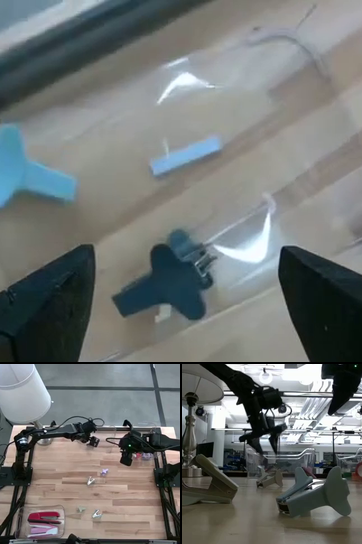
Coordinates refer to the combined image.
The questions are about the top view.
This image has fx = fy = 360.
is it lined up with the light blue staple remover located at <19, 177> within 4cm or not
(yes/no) no
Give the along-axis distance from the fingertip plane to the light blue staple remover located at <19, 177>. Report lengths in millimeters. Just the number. 67
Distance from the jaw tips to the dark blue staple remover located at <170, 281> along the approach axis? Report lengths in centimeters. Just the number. 4.7
